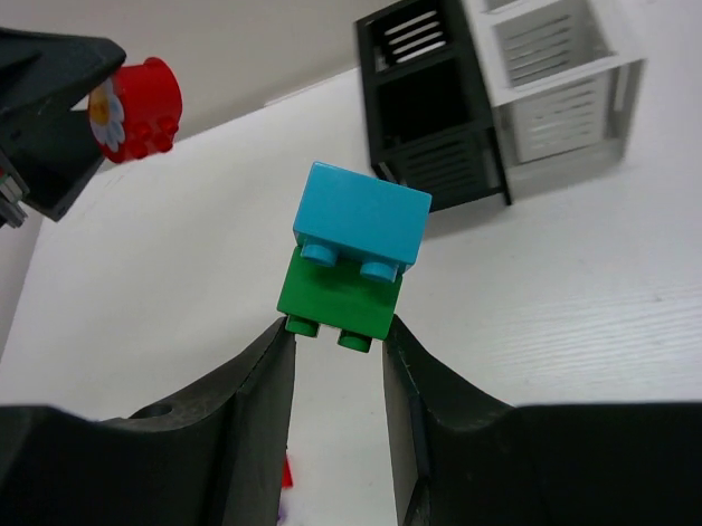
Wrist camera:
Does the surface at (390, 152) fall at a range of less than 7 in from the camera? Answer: Nope
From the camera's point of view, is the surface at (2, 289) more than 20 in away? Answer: Yep
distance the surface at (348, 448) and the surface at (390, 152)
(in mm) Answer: Approx. 280 mm
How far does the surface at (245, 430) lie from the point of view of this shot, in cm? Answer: Approx. 8.1 cm
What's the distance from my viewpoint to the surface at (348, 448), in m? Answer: Approx. 0.425 m
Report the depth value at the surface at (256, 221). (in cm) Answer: Approx. 59.2 cm
